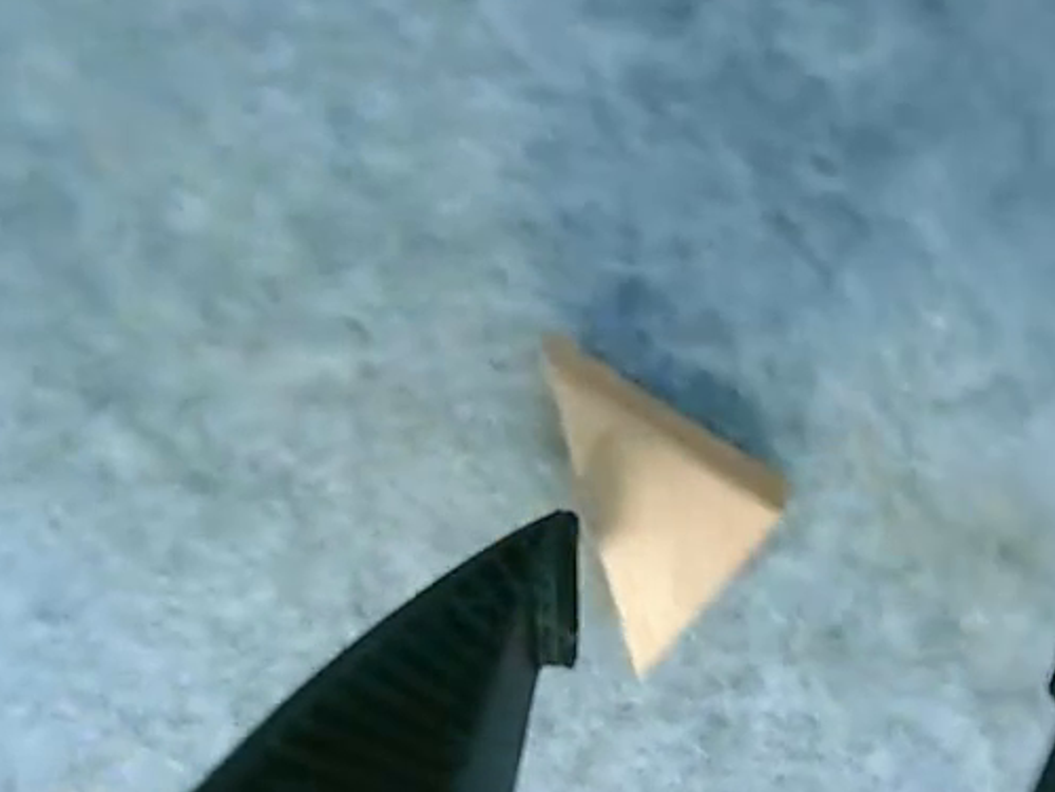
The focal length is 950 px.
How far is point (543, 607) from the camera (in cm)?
11.2
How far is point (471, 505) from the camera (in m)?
0.14
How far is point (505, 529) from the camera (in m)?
0.14
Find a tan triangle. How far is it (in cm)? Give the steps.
Position in the image: (682, 507)
Edge pixels: (581, 510), (745, 455)
Size in pixels = √((745 − 581)² + (510 − 455)²) = 173 px
Actual size ≈ 2.3 cm
Distance = focal length × actual size ÷ size in pixels = 950 × 2.3 ÷ 173 = 12.6 cm
